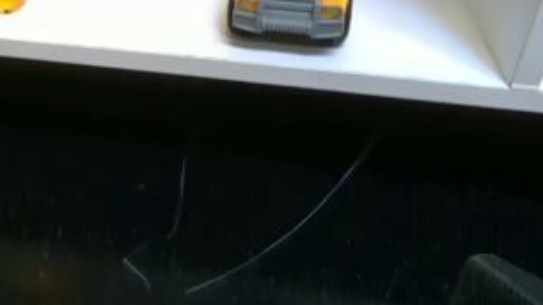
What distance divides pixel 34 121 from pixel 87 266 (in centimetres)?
14.6

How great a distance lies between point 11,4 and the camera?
12.67 inches

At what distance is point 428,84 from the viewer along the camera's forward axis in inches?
11.80

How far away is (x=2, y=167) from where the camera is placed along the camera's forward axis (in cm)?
34.7

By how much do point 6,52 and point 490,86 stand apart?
25.2cm

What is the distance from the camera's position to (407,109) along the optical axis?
441 mm

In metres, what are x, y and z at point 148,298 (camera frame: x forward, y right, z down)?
(0.283, -0.061, 0.072)

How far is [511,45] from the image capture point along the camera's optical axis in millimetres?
301

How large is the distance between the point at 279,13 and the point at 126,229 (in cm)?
14.4

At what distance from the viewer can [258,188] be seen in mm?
359

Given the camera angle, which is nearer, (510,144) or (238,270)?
(238,270)

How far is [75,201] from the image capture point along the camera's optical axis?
331 millimetres

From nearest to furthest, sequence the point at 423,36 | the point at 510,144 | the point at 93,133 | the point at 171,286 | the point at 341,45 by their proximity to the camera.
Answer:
the point at 171,286 < the point at 341,45 < the point at 423,36 < the point at 93,133 < the point at 510,144

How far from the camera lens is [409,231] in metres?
0.344

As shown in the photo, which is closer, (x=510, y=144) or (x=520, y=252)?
(x=520, y=252)

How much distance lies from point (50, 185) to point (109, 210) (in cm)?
4.4

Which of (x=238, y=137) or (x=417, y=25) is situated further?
(x=238, y=137)

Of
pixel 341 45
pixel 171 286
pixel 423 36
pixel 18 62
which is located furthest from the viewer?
pixel 18 62

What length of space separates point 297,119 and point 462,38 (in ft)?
0.412

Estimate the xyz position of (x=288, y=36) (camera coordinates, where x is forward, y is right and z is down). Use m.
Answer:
(0.317, 0.008, -0.063)

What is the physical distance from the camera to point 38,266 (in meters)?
0.289

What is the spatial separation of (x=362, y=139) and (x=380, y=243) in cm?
9.5

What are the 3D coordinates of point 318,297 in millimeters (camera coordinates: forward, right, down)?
(299, 21, 70)
